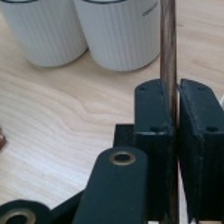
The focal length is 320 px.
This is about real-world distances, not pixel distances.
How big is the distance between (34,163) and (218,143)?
10.12 inches

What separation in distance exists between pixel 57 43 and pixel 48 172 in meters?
0.14

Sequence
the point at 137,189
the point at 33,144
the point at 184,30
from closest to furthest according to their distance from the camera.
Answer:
the point at 137,189 < the point at 33,144 < the point at 184,30

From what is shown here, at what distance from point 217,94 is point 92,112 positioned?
128 mm

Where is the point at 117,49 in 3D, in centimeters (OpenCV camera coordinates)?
(0.7, -6.4, 32.6)

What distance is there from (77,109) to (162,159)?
266 mm

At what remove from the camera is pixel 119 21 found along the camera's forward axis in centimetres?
29.6

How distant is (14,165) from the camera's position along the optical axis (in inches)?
12.33

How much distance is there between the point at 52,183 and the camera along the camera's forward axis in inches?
11.59

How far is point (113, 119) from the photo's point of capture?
32.3 cm

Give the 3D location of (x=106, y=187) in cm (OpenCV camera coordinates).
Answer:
(-0.1, 1.4, 6.3)

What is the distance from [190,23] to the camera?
0.39 metres

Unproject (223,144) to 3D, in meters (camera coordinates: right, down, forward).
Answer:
(0.026, 0.008, 0.074)

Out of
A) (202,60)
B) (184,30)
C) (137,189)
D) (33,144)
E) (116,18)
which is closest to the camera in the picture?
(137,189)

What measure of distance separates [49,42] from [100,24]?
0.231ft

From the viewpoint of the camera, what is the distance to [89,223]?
55 millimetres

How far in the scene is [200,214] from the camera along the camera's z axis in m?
0.08

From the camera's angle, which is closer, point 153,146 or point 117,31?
point 153,146

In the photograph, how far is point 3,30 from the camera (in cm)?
44.5

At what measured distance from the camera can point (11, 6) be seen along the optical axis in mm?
311

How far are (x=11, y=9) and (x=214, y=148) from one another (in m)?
0.29

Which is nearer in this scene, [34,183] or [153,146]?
[153,146]

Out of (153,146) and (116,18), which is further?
(116,18)
